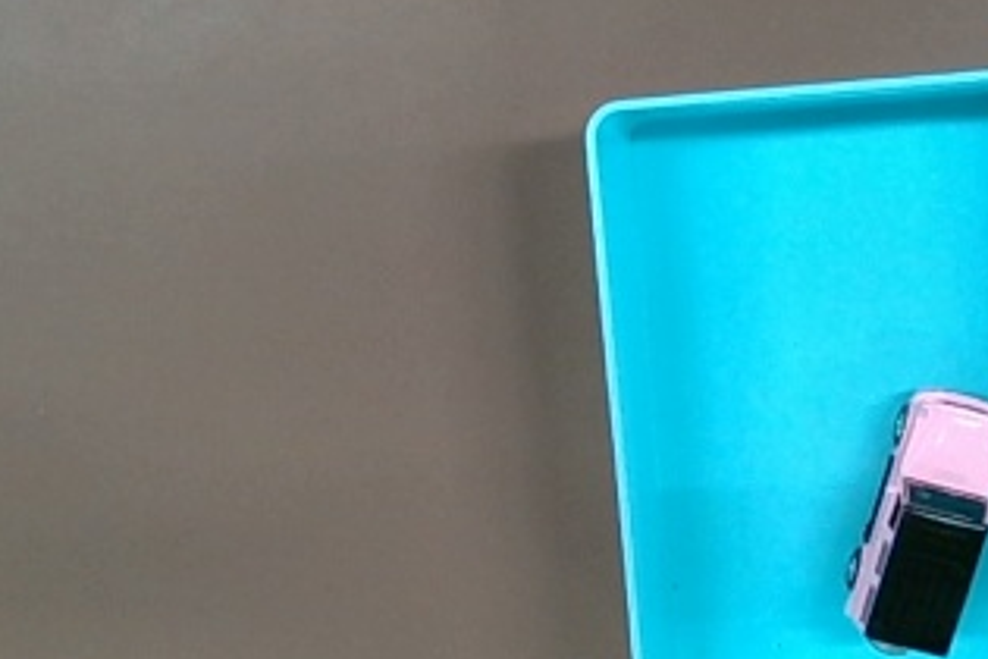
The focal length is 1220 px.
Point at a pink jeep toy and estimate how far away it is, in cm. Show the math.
Pixel: (914, 566)
Edges: (888, 647), (971, 397)
Apparent size = √((971 − 888)² + (647 − 397)²) = 263 px
Real size ≈ 12.6 cm
Depth = focal length × real size / apparent size = 1220 × 12.6 / 263 = 58.4 cm
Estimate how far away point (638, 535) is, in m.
0.551
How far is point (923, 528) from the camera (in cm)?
56.7
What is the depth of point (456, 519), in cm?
63.4
